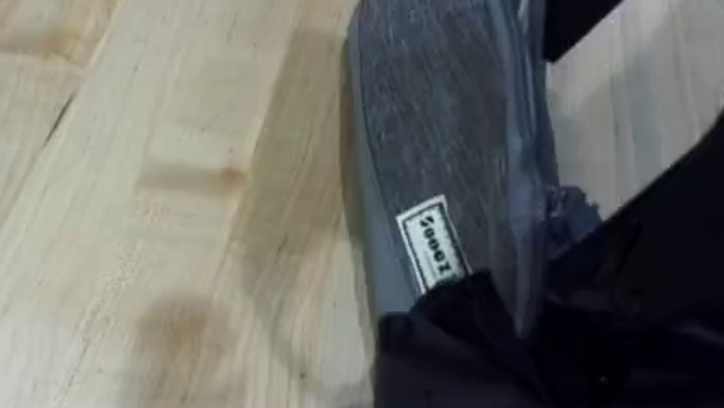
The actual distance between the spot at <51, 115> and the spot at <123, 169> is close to 0.046m.
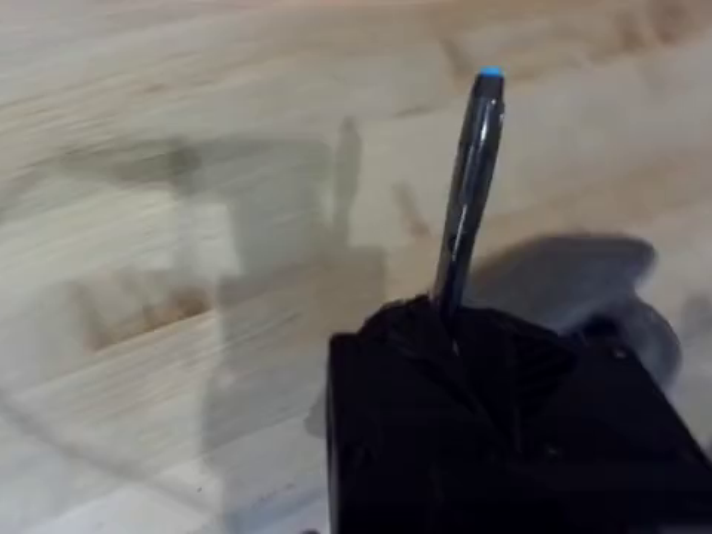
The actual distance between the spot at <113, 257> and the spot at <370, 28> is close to 0.230m.
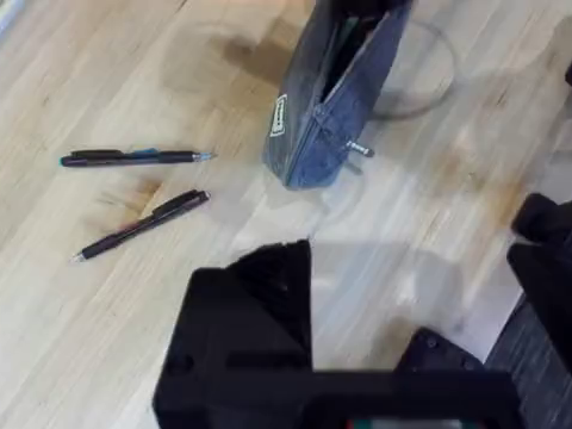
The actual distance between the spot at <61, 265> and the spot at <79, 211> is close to 0.054m.
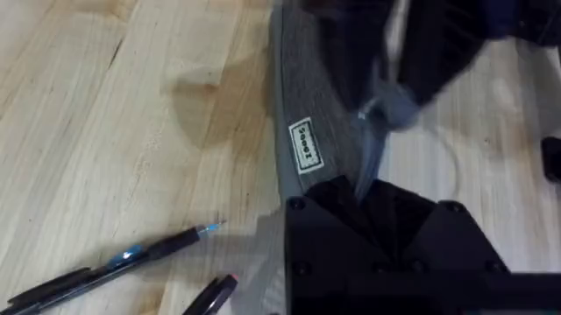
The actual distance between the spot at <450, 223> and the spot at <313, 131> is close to 0.094m.
